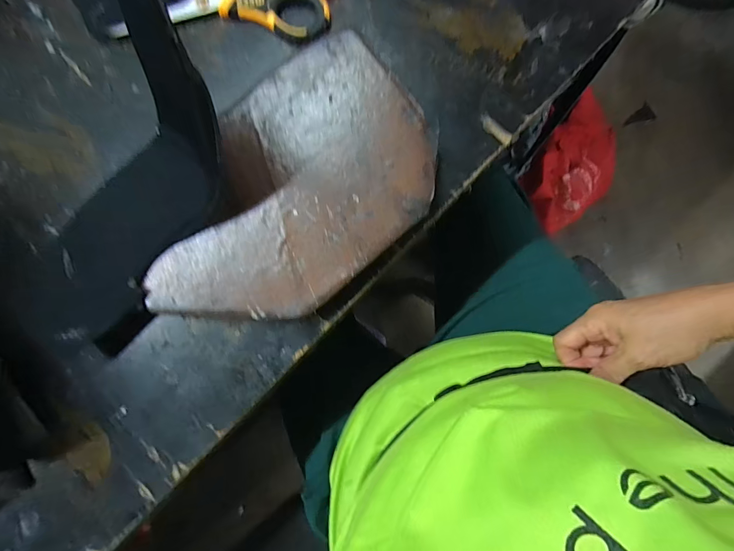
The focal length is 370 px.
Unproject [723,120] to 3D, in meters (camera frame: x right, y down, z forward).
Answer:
(1.006, -0.439, 1.050)

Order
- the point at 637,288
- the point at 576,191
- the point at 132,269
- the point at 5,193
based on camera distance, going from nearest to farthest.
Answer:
the point at 132,269
the point at 5,193
the point at 576,191
the point at 637,288

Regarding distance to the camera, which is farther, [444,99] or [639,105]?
[639,105]

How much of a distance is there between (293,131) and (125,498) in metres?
0.34

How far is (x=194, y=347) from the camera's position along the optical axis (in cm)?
32.1

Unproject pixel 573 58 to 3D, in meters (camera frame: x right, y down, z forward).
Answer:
(0.174, -0.183, 0.314)

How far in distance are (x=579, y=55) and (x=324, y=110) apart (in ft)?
0.72

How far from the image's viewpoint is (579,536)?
0.526 ft

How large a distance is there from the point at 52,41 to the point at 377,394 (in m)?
0.44

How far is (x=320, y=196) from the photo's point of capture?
0.30m

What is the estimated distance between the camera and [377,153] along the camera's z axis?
0.984 feet

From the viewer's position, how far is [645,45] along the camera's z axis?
1.00m

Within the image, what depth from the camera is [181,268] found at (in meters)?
0.30

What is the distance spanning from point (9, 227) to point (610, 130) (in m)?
1.09

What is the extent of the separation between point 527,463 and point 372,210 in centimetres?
20.0

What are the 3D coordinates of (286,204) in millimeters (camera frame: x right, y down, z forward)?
(-65, -58, 302)

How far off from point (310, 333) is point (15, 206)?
0.28m

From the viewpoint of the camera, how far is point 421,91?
316 millimetres

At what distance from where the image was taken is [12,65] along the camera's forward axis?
333mm

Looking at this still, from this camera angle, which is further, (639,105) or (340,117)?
(639,105)

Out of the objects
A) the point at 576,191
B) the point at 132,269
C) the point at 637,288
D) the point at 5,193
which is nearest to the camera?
the point at 132,269

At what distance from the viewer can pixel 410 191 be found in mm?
297

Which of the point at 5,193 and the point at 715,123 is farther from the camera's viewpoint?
the point at 715,123
